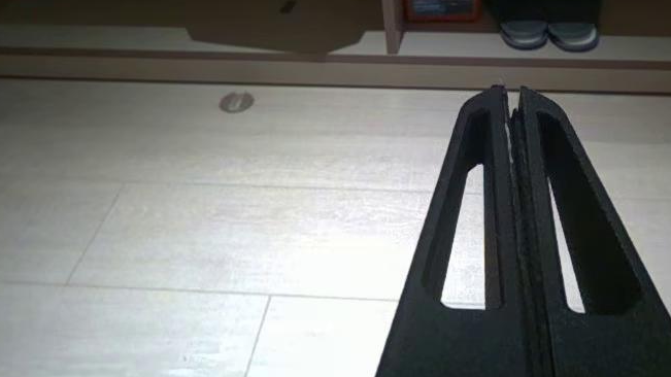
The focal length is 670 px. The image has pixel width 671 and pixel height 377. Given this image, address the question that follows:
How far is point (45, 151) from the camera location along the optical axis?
1.202m

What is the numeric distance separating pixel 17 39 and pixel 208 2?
1.134 feet

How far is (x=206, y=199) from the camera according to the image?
3.521 feet

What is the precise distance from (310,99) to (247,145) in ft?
0.477

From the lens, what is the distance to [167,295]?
3.151ft

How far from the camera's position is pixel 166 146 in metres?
1.169

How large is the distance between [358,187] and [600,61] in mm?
465

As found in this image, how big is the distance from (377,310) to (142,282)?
328 mm

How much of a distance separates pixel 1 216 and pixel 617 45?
1028 millimetres

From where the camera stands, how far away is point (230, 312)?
92.5 centimetres

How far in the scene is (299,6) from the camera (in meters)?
1.294

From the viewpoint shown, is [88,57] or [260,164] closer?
[260,164]

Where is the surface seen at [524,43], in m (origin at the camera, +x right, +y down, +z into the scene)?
(0.326, -0.251, 1.111)

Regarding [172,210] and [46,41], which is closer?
[172,210]

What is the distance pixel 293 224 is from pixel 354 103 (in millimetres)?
282

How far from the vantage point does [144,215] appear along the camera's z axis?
3.502 feet

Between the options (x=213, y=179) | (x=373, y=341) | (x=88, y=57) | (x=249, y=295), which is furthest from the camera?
(x=88, y=57)

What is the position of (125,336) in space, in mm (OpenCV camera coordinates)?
(-259, 185, 924)

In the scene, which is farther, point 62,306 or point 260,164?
point 260,164

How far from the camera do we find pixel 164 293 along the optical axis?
3.163 ft

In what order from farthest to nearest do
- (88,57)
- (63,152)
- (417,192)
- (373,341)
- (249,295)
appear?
(88,57) > (63,152) > (417,192) > (249,295) > (373,341)

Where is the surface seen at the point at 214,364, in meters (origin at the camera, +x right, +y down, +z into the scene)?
(-0.141, 0.213, 0.876)

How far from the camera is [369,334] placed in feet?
2.850
